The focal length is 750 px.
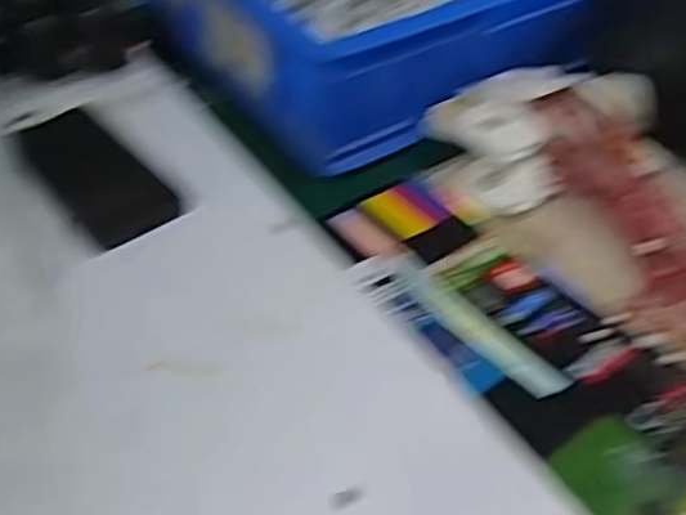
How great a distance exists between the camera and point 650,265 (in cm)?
51.6

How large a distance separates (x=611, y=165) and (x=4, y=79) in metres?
0.494

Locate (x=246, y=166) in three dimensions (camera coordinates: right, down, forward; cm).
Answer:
(-7.3, -6.8, 55.9)

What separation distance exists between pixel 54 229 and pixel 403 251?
0.238m

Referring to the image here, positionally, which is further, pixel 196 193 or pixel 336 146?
pixel 336 146

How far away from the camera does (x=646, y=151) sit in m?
0.585

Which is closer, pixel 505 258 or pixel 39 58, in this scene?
pixel 505 258

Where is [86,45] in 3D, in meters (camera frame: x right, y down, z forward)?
(-0.245, -0.203, 0.706)

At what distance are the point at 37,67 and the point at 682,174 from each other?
54.6 centimetres

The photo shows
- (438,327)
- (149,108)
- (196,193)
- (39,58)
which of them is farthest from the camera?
(39,58)

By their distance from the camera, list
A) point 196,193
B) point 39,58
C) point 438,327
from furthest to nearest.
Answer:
point 39,58
point 196,193
point 438,327

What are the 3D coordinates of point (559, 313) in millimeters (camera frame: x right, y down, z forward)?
(141, 37, 496)

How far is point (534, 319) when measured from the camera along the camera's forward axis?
0.490 meters

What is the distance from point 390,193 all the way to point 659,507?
0.285 meters

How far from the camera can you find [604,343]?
0.476 m

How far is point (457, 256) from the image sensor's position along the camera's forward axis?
533 millimetres

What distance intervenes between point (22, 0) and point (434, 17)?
0.378 metres

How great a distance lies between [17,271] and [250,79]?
1.028ft

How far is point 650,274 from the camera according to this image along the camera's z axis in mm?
515

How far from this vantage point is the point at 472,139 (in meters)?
0.566

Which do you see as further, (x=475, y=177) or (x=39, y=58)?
(x=39, y=58)

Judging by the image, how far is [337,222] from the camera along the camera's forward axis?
1.802 ft

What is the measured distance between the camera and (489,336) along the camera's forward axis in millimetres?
478
